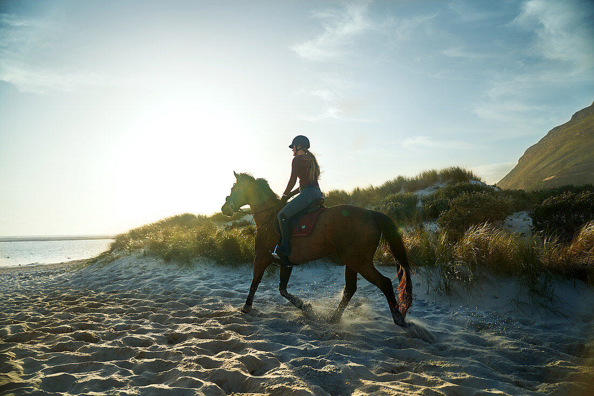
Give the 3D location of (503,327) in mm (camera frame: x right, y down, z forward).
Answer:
(2795, 1757, 3836)

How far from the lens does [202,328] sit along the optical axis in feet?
12.9

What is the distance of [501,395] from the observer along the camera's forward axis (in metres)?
2.10

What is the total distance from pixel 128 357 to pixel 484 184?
13696 millimetres

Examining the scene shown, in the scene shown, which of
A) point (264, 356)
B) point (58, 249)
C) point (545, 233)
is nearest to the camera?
point (264, 356)

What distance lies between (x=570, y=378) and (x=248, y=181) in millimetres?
4676

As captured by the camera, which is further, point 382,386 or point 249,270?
point 249,270

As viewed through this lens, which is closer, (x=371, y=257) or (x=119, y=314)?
(x=371, y=257)

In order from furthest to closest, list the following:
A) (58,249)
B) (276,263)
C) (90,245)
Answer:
(90,245) > (58,249) > (276,263)

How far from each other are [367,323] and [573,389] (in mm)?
2161

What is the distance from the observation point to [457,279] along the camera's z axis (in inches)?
202

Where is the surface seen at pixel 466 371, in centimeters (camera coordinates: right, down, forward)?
(156, 159, 260)

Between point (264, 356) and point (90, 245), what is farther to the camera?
point (90, 245)

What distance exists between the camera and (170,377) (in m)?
2.62

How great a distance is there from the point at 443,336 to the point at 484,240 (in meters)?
2.71

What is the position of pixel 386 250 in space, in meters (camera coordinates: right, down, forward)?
(2.15, 1.26, 6.77)

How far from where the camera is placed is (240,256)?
826cm

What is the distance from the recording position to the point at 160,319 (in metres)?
4.55

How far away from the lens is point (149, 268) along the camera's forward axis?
8938 mm

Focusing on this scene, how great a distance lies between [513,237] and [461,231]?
89.1 inches

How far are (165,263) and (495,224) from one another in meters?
10.4

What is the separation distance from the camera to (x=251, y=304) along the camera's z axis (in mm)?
4789

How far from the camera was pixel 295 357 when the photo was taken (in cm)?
297
